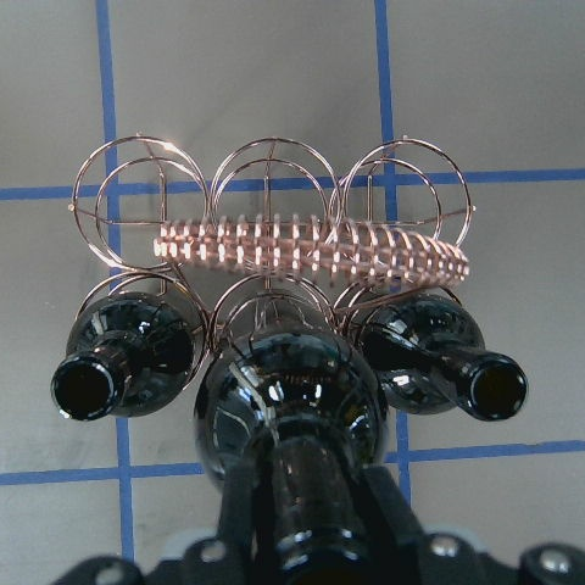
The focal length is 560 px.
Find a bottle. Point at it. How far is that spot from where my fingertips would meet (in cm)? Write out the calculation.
Where the fingertips would meet: at (308, 500), depth ≈ 16.0 cm
Bottle: at (422, 341), depth ≈ 29.7 cm
Ahead = object depth − fingertip depth = 29.7 − 16.0 = 13.7 cm
Right of the fingertips ≈ 6.9 cm
Down from the fingertips ≈ -3.2 cm
Total distance = √(ahead² + right² + down²) = √(13.7² + 6.9² + (-3.2)²) = 15.7 cm
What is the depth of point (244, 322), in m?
0.381
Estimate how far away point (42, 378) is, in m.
0.471
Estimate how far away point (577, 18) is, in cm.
49.2
